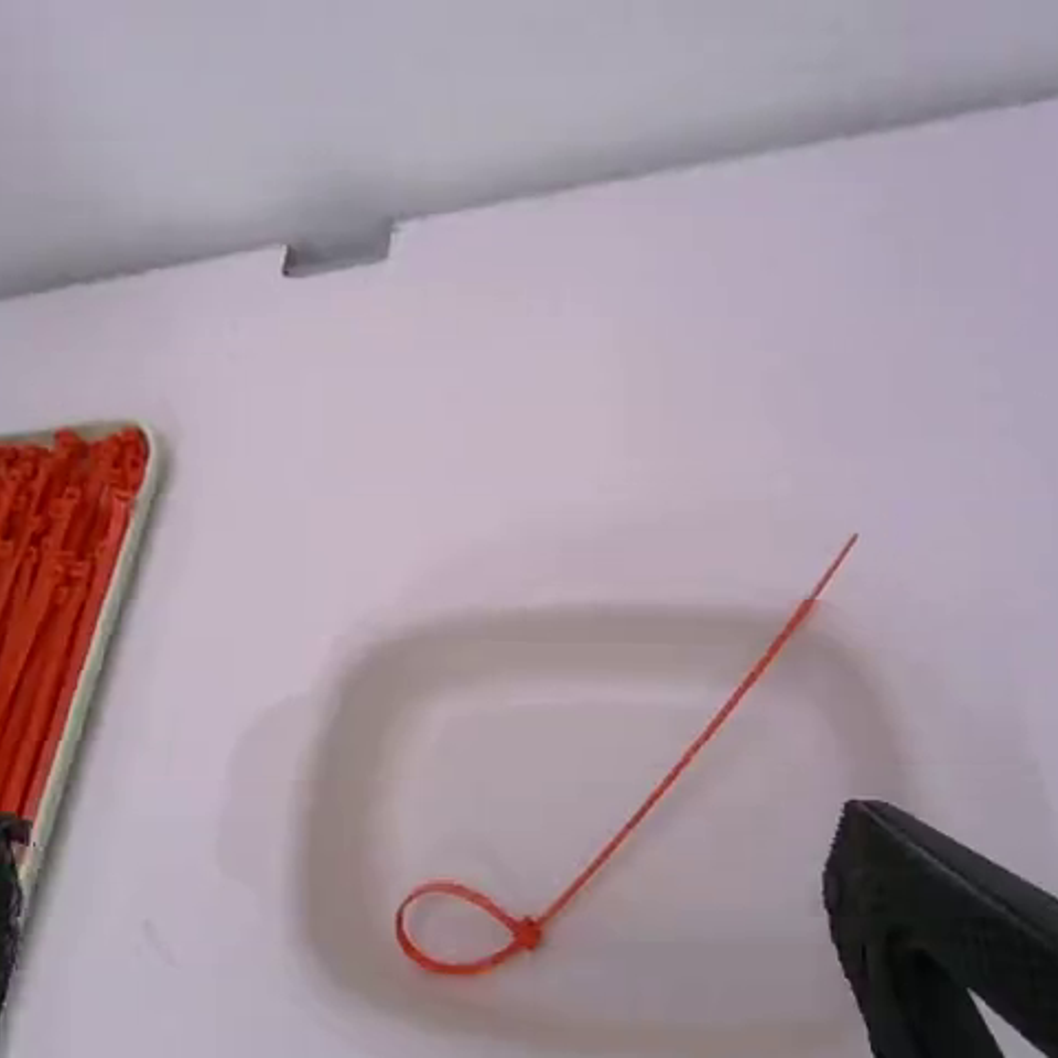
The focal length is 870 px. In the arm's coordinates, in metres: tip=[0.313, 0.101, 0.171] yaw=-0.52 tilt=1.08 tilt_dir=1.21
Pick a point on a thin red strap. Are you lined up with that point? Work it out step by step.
Thin red strap: at (525, 931)
Where the gripper would land if lowered vertically: (628, 1028)
Error right in the image ≈ -0.028 m
Error up in the image ≈ 0.028 m
Image right, in the arm's axes = (cos(yaw), sin(yaw)) = (cos(-0.52), sin(-0.52)) = (0.868, -0.497)
Image up, in the arm's axes = (-sin(yaw), cos(yaw)) = (0.497, 0.868)
Move = error right × image right + error up × image up = -0.028 × (0.868, -0.497) + 0.028 × (0.497, 0.868) = (-0.010, 0.038) m
New position = tip + move = (0.313, 0.101) + (-0.010, 0.038) = (0.303, 0.139) m
Distance to move = √((-0.010)² + 0.038²) = 0.039 m
Lined up (within 0.02 m)? 0.039 ≥ 0.02, so no
